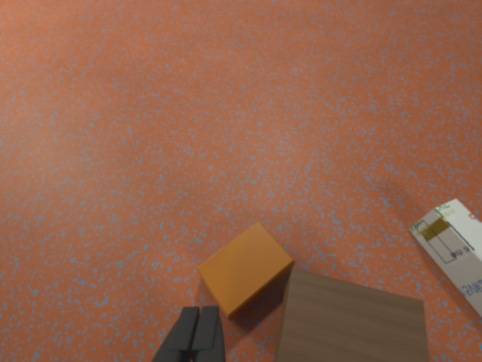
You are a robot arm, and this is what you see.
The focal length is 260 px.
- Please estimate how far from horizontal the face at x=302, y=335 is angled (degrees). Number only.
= 0
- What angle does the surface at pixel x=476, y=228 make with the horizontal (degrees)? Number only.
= 0
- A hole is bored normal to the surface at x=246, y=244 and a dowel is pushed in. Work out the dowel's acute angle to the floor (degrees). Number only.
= 90
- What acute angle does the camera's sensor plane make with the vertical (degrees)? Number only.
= 56
